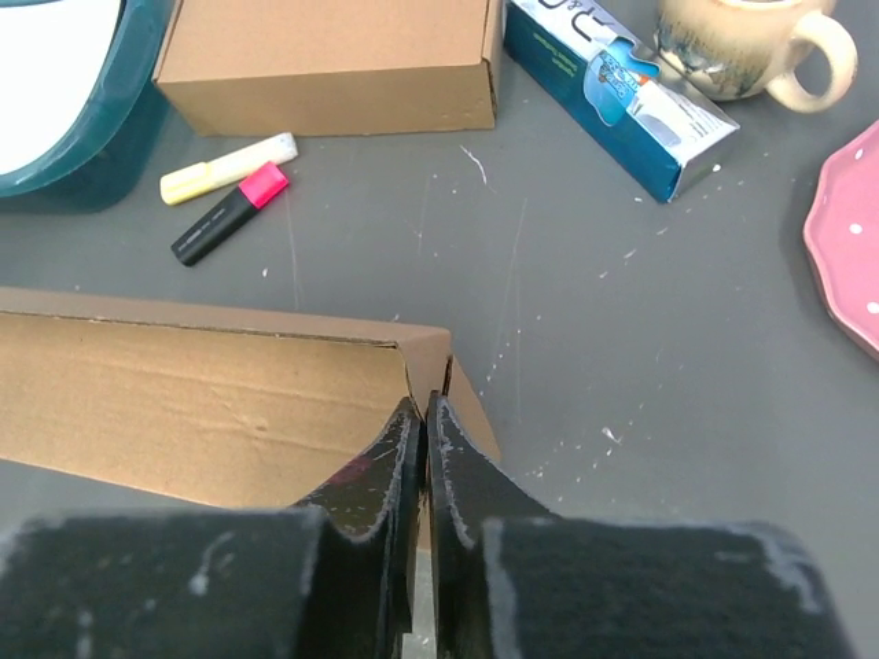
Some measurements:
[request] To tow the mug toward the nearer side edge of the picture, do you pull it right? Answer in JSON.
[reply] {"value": "yes"}
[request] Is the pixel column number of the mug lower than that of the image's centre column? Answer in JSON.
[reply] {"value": "no"}
